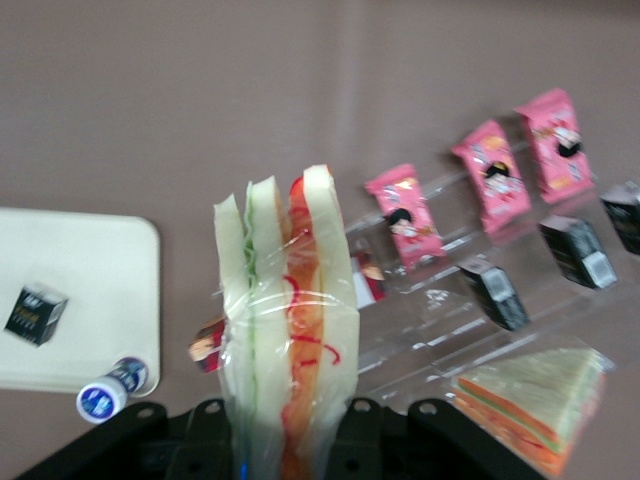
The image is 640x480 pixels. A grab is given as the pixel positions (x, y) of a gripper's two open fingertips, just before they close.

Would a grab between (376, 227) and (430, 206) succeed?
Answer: Yes

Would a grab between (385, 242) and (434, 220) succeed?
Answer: Yes

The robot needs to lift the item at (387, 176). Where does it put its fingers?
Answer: [[378, 227], [429, 206]]

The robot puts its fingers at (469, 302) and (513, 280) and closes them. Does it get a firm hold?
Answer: Yes

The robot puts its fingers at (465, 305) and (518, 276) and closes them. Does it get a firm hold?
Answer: Yes

